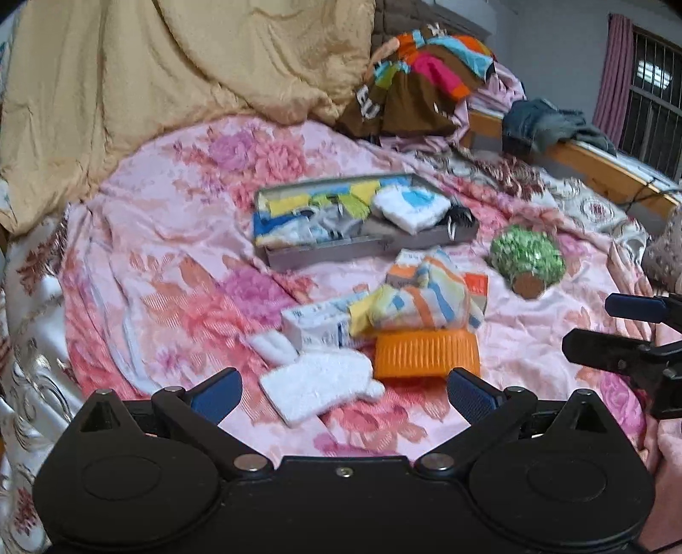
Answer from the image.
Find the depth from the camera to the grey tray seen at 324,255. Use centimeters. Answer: 44.1 centimeters
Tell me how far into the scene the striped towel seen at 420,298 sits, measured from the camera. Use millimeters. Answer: 292 millimeters
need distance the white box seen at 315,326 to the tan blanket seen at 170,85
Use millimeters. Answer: 765 millimeters
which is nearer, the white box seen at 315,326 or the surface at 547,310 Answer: The white box seen at 315,326
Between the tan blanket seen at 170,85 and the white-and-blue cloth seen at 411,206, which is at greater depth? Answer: The tan blanket
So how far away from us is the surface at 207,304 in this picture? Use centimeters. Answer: 29.3 centimeters
